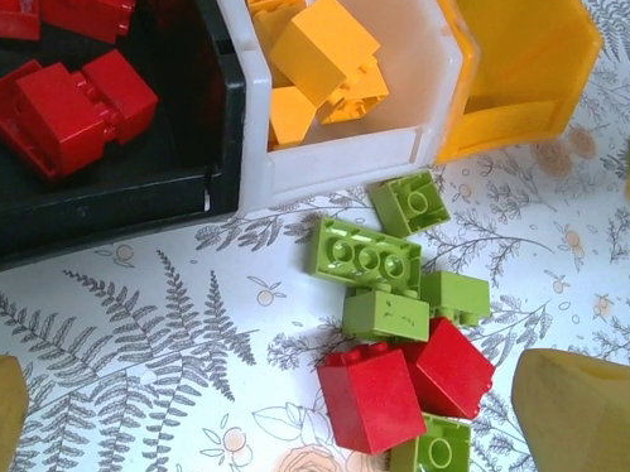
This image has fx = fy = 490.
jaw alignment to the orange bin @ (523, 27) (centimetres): right 17.5 and up 3.0
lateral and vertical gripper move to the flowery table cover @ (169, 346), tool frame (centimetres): left 4.4 and down 9.0
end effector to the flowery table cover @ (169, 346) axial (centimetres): 10.4
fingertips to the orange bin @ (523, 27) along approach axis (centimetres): 27.7
